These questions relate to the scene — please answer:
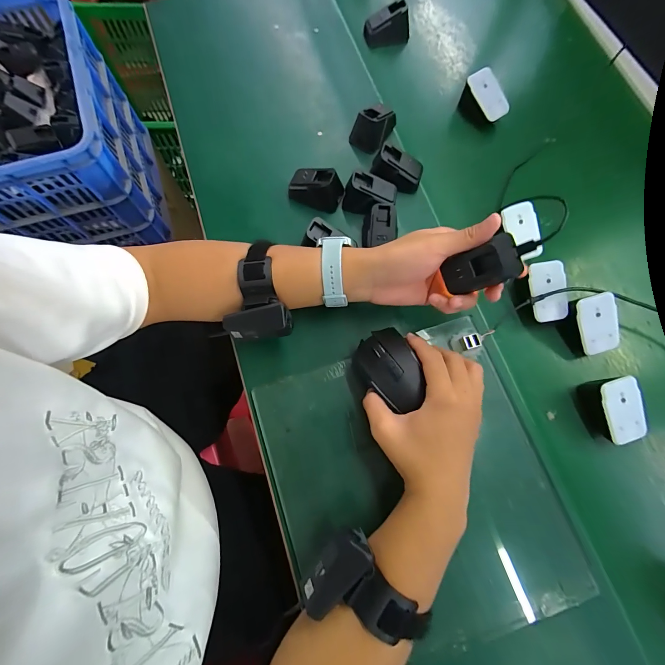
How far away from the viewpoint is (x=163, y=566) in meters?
0.303

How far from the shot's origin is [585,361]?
40.1 centimetres

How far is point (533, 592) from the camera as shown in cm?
31.4

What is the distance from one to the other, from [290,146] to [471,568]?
0.562 meters

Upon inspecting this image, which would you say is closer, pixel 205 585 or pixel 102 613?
pixel 102 613

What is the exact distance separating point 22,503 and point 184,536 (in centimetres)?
18.2

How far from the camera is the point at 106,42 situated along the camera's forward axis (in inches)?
43.33

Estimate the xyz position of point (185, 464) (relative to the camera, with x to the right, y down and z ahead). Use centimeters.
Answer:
(-19.7, 17.7, 43.4)

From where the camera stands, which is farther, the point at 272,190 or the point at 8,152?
the point at 8,152

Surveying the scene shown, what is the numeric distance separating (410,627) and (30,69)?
1.011 metres

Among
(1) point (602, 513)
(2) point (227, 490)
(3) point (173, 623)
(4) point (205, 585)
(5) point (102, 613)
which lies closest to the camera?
(5) point (102, 613)

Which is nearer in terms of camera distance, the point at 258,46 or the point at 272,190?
the point at 272,190

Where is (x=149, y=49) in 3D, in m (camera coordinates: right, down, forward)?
(-0.635, -0.979, 1.124)

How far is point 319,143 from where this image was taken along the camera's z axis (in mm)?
461

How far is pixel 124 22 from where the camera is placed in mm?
1021

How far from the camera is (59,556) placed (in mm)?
243

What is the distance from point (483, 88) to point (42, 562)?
0.694 metres

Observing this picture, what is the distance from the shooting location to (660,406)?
39.3 centimetres

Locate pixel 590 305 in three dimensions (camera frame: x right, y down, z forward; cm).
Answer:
(29.1, -3.1, 36.6)

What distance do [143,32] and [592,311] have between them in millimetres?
1482

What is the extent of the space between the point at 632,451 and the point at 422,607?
1.003ft

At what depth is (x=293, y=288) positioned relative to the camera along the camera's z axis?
0.341 metres

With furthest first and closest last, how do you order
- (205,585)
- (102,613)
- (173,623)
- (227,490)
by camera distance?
(227,490), (205,585), (173,623), (102,613)
